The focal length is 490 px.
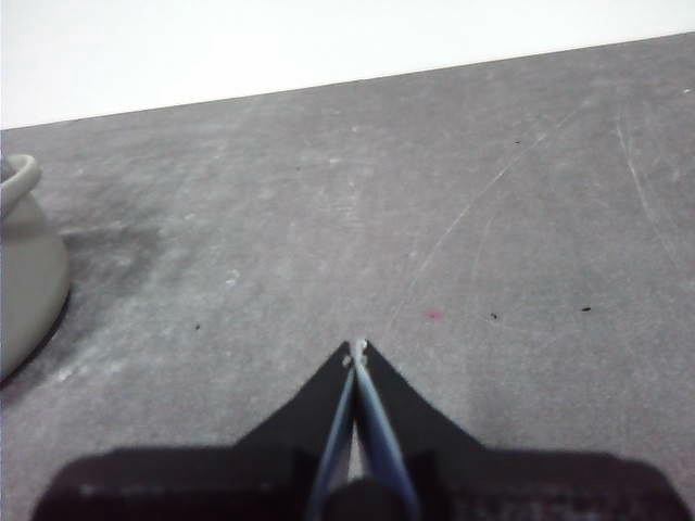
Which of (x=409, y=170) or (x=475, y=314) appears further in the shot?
(x=409, y=170)

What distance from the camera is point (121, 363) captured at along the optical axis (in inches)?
12.47

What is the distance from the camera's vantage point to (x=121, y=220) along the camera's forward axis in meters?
0.481

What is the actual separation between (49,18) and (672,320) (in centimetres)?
86.0

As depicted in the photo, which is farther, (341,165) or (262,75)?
(262,75)

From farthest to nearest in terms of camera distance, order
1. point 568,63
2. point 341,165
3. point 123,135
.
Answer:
1. point 123,135
2. point 568,63
3. point 341,165

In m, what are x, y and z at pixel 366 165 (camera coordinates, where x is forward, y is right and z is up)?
(0.495, 0.010, 0.095)

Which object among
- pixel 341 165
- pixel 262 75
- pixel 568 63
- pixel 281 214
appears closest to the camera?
pixel 281 214

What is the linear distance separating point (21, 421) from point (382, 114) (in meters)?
0.478

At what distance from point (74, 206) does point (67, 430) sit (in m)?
0.321

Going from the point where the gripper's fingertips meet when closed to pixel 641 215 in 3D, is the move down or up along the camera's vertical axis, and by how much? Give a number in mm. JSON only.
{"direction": "up", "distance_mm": 57}

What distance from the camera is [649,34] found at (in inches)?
26.48

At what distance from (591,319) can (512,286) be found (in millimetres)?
51

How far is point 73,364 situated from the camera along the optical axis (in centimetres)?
32.3

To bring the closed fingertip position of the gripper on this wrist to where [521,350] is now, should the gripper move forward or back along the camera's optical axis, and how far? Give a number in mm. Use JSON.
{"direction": "forward", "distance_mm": 139}

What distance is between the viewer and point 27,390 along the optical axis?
30.9cm

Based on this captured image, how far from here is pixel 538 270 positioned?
0.323 meters

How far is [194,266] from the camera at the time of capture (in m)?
0.395

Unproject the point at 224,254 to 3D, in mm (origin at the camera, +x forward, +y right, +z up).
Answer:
(402, -108, 4)

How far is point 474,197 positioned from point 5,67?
779mm

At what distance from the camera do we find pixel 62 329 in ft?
1.163

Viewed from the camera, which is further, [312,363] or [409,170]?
[409,170]

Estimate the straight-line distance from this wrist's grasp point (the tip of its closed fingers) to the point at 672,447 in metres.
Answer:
0.171

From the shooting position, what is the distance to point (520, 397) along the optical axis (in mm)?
248

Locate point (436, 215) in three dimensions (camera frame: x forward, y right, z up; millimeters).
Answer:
(398, 65, 36)

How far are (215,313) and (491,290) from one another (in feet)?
0.617

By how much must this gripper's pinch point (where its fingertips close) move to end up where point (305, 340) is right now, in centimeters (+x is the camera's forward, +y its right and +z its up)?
(17.2, -3.1, -2.5)
